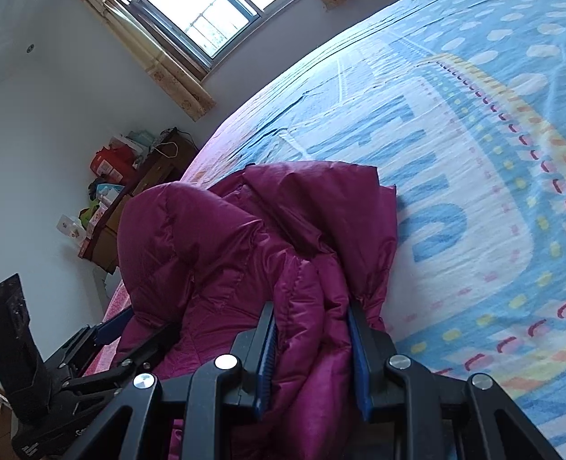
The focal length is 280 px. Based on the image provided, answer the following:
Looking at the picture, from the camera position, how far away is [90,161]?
6.595 feet

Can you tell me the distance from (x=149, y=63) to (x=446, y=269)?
229.1 centimetres

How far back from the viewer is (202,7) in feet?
4.965

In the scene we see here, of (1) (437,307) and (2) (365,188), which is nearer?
(1) (437,307)

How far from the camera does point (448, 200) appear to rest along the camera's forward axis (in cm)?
11.3

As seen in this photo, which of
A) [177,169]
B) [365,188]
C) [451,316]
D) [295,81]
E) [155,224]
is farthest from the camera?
[177,169]

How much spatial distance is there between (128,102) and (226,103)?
0.988 metres

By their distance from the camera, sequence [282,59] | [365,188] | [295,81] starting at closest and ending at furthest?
[365,188], [295,81], [282,59]

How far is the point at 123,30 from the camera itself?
1.463 meters

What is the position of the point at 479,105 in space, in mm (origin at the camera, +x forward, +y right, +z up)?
(126, 117, 77)

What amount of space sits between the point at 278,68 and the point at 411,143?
1.847 m

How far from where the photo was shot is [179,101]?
185.2 centimetres

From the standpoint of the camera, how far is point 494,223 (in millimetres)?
89

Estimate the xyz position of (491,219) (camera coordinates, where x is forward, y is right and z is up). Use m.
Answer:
(0.091, 0.085, 0.005)

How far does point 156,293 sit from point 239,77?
1983 mm

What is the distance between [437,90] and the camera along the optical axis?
0.165 meters

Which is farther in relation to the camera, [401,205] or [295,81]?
[295,81]

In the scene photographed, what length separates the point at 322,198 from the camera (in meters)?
0.121

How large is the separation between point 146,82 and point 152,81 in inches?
2.77

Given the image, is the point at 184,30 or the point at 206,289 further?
the point at 184,30

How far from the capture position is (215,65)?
176.1 cm

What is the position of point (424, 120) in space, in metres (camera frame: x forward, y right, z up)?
(0.158, 0.092, 0.073)

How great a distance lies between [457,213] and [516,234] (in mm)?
31
